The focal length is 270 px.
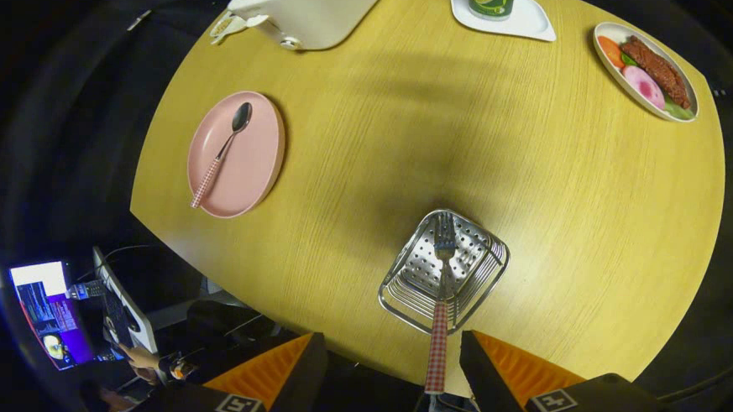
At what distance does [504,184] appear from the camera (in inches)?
10.19

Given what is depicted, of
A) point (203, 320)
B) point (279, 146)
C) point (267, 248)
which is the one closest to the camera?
point (279, 146)

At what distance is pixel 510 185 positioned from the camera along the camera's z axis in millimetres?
256

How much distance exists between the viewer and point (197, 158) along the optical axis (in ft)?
1.317

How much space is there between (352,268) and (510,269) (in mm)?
181

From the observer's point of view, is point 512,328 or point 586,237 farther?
point 512,328

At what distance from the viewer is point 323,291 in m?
0.336

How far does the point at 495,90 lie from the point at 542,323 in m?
0.310

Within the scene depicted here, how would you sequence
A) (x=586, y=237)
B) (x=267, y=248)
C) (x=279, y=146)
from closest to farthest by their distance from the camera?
(x=586, y=237)
(x=279, y=146)
(x=267, y=248)

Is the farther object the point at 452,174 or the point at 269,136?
the point at 269,136

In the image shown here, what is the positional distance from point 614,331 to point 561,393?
0.290m

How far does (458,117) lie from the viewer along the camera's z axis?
0.280m

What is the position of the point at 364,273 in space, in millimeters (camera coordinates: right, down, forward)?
(-3, 91, 315)

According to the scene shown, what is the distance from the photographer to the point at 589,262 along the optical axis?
0.720 ft

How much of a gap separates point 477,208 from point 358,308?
0.196 meters

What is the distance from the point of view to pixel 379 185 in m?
0.309

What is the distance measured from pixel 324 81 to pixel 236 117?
14.8 centimetres

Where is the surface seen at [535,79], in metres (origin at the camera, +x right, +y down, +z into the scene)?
(0.191, -0.180, 0.248)

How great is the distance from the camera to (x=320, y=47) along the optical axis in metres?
0.325

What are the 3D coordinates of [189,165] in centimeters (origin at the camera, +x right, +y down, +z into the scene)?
(-30.2, -8.6, 39.6)

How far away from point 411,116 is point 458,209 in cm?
13.2

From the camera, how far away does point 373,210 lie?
311 mm

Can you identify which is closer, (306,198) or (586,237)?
(586,237)
